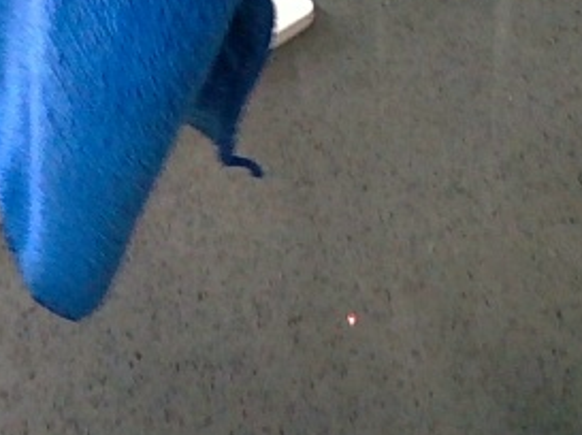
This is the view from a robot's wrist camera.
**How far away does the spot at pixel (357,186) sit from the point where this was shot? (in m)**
About 0.446 m.

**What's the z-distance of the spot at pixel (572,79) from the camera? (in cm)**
About 48.8 cm.

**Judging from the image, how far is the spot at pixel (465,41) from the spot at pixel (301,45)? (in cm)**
About 9.5 cm.

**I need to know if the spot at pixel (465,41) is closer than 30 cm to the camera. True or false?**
False.

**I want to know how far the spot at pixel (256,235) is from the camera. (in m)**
About 0.429 m.

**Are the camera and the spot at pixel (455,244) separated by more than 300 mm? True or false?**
True.

